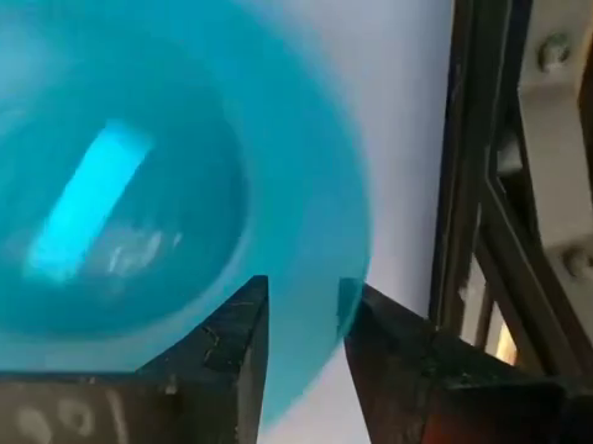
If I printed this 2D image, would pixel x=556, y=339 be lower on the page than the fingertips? yes
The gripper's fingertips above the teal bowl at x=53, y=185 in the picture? no
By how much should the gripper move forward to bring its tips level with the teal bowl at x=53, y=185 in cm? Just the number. 3.6
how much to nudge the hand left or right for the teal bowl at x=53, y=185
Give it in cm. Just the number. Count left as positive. 8.3
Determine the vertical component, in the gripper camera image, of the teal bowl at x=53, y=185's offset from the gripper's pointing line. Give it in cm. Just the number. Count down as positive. -2.0
